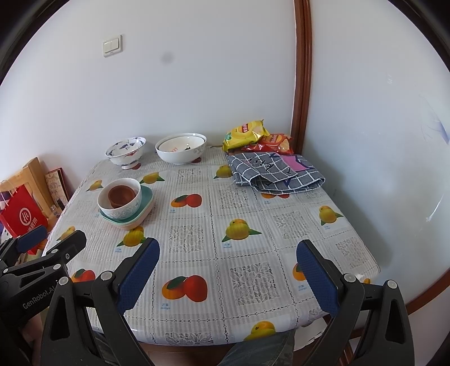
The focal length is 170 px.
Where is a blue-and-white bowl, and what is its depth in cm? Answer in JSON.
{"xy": [122, 156], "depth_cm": 53.2}
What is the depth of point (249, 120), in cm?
73.2
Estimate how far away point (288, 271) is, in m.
0.297
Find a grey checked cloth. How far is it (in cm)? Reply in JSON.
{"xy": [272, 173], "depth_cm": 51.2}
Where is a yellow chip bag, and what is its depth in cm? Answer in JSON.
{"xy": [247, 134], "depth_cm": 61.9}
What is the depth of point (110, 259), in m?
0.297
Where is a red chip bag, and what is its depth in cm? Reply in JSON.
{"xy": [277, 142], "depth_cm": 61.7}
